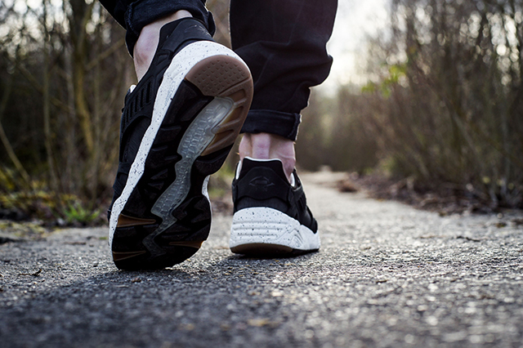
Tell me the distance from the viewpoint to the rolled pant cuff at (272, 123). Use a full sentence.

The camera depth at the rolled pant cuff at (272, 123) is 88.5 centimetres.

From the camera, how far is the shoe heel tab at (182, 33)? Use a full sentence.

The distance from the camera to the shoe heel tab at (182, 33) is 72.9 centimetres.

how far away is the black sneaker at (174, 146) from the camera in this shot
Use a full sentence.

The black sneaker at (174, 146) has a depth from the camera of 70.6 centimetres.

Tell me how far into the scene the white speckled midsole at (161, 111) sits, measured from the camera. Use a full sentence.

Measured from the camera, the white speckled midsole at (161, 111) is 70.1 centimetres away.

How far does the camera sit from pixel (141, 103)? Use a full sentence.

Relative to the camera, pixel (141, 103) sits at a depth of 72.2 centimetres.

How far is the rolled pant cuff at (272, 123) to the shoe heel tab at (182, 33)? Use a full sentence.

distance from the rolled pant cuff at (272, 123) to the shoe heel tab at (182, 33) is roughly 20.8 centimetres

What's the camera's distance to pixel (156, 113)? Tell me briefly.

In camera coordinates, pixel (156, 113) has a depth of 70.5 centimetres.

